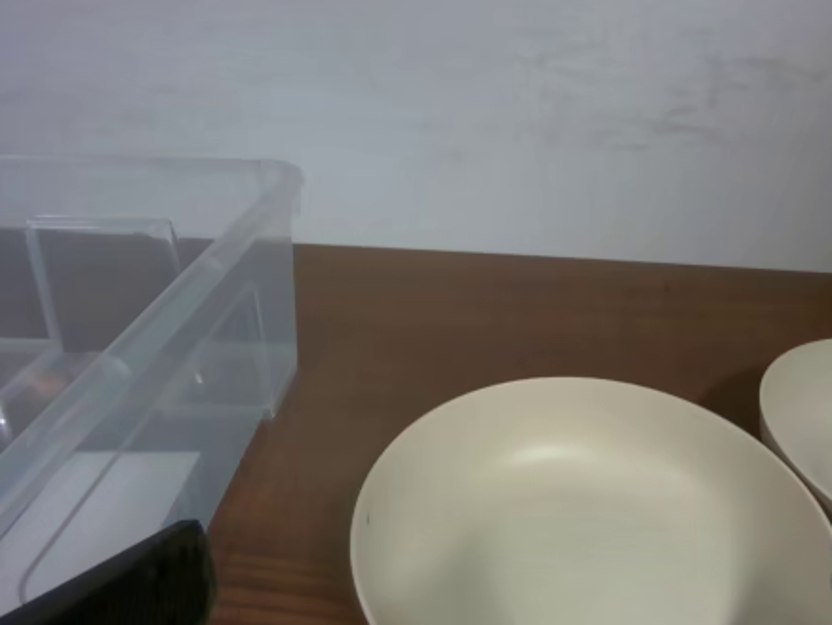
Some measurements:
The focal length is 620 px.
Measure how far the cream bowl near (583, 530) is from the gripper's fingertips.
Answer: It's 23.5 cm.
